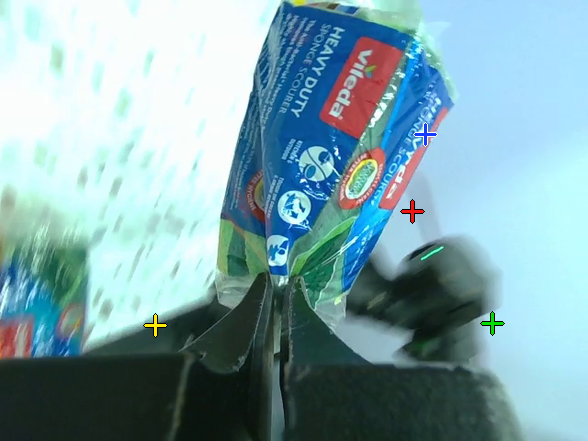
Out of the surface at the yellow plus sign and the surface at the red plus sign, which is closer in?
the surface at the yellow plus sign
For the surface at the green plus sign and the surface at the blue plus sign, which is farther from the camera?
the surface at the green plus sign
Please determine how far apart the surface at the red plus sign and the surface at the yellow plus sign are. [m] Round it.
0.51 meters
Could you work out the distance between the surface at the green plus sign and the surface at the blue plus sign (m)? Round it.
0.65 meters
